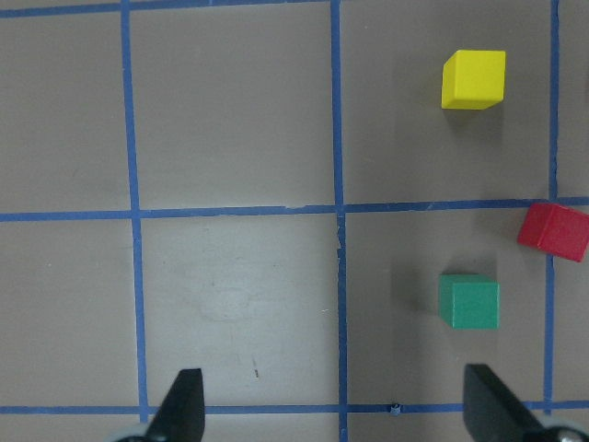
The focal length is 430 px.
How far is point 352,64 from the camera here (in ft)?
1.59

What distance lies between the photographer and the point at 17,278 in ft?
1.68

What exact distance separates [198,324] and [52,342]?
7.05 inches

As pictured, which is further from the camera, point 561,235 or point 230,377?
point 230,377

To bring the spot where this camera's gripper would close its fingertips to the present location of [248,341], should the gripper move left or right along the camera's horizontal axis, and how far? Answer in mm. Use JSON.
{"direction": "left", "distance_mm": 71}

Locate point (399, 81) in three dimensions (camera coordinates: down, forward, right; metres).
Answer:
(-0.160, 0.483, 0.116)

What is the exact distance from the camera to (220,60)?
1.600ft

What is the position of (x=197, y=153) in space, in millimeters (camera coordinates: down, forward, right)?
(-81, 495, -115)

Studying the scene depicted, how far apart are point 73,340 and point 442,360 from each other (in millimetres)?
441

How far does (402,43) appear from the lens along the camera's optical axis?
1.576ft

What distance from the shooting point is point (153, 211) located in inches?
19.73

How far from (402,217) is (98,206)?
0.35 m

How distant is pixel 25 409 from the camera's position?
0.52m

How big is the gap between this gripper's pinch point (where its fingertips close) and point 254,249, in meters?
0.35

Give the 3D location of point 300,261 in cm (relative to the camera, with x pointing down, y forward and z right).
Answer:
(4.6, 50.0, 0.4)

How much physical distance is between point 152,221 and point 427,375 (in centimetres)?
37.1

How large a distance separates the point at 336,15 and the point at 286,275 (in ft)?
0.99

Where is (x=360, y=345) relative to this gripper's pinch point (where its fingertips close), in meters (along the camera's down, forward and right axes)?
(0.088, 0.344, 0.062)

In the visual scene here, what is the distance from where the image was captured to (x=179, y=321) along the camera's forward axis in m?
0.51

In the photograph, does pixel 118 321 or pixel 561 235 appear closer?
pixel 561 235

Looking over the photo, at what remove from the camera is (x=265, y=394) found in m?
0.51

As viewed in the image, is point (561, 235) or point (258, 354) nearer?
point (561, 235)

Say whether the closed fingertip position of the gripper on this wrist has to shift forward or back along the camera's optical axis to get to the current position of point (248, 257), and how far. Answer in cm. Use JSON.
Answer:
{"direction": "forward", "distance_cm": 34.1}

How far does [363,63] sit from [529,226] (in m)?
0.26

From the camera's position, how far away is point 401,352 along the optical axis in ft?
1.65
